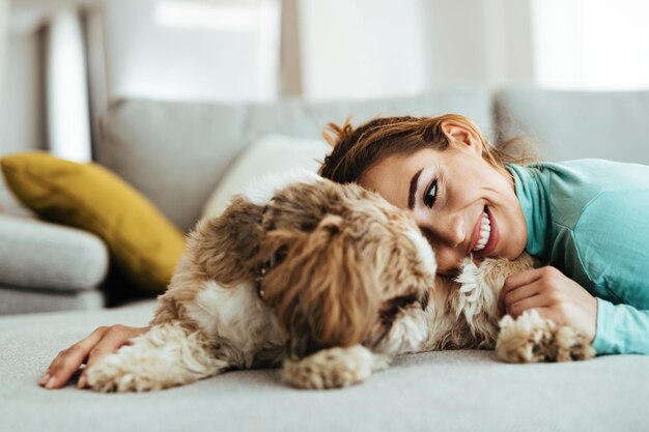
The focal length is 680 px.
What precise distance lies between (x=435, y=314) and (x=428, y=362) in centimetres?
18

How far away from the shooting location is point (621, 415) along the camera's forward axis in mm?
1111

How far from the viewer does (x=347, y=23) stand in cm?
507

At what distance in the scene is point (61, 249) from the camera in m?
2.75

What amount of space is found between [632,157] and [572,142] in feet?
0.83

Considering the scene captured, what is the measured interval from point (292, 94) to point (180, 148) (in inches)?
78.2

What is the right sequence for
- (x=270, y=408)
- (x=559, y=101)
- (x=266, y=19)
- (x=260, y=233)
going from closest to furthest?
(x=270, y=408) → (x=260, y=233) → (x=559, y=101) → (x=266, y=19)

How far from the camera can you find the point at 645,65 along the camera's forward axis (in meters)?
3.87

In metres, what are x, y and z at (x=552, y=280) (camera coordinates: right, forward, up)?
(0.49, 1.46, -0.14)

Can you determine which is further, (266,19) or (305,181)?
(266,19)

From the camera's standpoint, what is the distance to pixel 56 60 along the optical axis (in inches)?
281

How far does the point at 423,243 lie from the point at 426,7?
14.9ft

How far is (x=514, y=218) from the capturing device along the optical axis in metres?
1.70

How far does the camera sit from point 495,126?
126 inches

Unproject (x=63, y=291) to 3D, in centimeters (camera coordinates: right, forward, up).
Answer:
(-110, 285, -32)

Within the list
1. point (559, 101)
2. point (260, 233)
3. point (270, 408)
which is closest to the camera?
point (270, 408)

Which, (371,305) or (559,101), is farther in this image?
(559,101)

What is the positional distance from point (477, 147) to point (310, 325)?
93 cm

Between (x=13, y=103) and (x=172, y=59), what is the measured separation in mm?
1826

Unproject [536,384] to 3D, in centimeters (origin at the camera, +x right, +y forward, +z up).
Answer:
(37, 118, -29)

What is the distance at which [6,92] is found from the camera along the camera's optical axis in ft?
23.0

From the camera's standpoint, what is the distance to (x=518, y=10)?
4695mm

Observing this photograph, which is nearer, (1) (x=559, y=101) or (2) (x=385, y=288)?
(2) (x=385, y=288)
